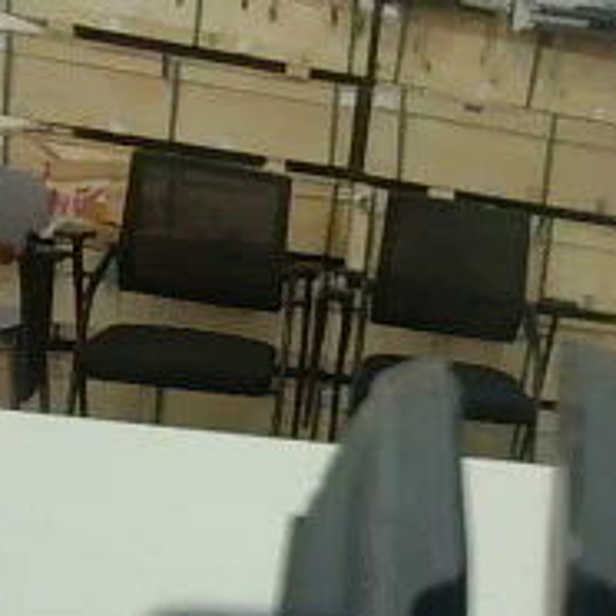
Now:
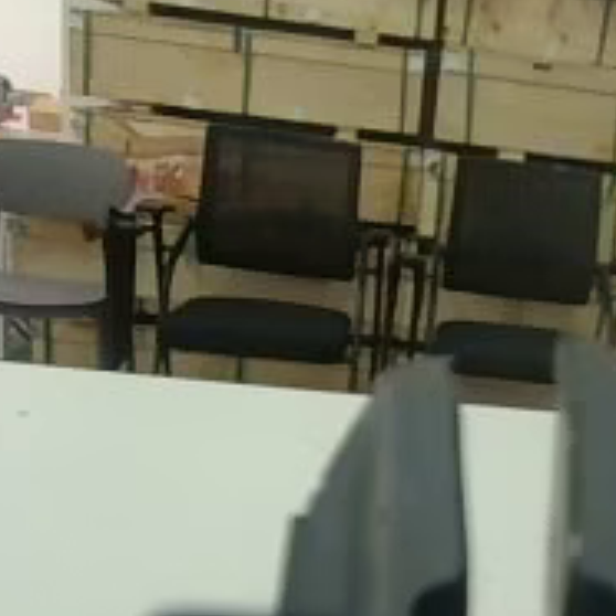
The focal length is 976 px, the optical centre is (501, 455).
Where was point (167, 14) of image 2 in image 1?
[92, 38]
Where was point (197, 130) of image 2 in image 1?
[121, 155]
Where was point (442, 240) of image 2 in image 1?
[371, 274]
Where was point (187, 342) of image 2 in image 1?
[105, 371]
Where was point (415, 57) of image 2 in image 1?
[346, 93]
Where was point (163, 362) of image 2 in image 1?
[79, 390]
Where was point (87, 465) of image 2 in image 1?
[15, 515]
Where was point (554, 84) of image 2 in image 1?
[484, 125]
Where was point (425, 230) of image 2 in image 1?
[354, 263]
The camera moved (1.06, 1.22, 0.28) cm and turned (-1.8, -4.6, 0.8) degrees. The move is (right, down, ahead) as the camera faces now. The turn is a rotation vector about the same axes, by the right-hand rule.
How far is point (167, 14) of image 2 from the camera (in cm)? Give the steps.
In image 1: (92, 38)
Lens distortion: small
With the camera's turn undone = (92, 38) rotated by (1.8, 4.6, -0.8) degrees = (171, 20)
Disparity in y = 20 - 14 = 6 px, too small to triangulate
Estimated depth ≈ 279.8 cm
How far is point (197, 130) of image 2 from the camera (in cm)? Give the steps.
In image 1: (121, 155)
Lens distortion: small
With the camera's turn undone = (121, 155) rotated by (1.8, 4.6, -0.8) degrees = (201, 135)
Disparity in y = 135 - 130 = 5 px, too small to triangulate
Estimated depth ≈ 280.8 cm
